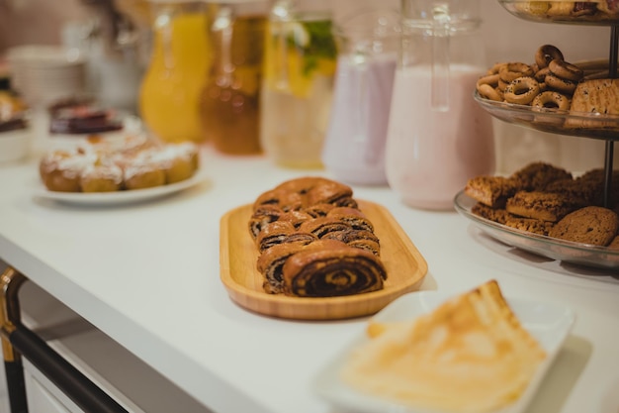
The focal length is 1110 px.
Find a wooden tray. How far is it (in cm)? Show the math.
Position in the image: (309, 307)
Edge pixels: (221, 271), (425, 271)
Size in the image = 425 − 221 = 204 px
True size ≈ 20.9 cm
Depth = focal length × true size ÷ size in the image = 1110 × 20.9 ÷ 204 = 113.7 cm
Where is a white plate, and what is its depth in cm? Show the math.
Position in the image: (120, 194)
Edge pixels: (35, 196), (205, 178)
Size in the image = √((205 − 35)² + (196 − 178)²) = 171 px
True size ≈ 22.5 cm
Depth = focal length × true size ÷ size in the image = 1110 × 22.5 ÷ 171 = 146.1 cm
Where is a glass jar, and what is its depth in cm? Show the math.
Position in the image: (362, 96)
Edge pixels: (352, 181), (372, 9)
Size in the image = √((372 − 352)² + (181 − 9)²) = 173 px
True size ≈ 23.3 cm
Depth = focal length × true size ÷ size in the image = 1110 × 23.3 ÷ 173 = 149.5 cm
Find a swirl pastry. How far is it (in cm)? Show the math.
Position in the image: (314, 241)
Edge pixels: (255, 201), (383, 286)
Size in the image = √((383 − 255)² + (286 − 201)²) = 154 px
True size ≈ 15.7 cm
Depth = focal length × true size ÷ size in the image = 1110 × 15.7 ÷ 154 = 113.2 cm
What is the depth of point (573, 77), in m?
1.141
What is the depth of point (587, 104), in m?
1.113
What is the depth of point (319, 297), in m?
1.068
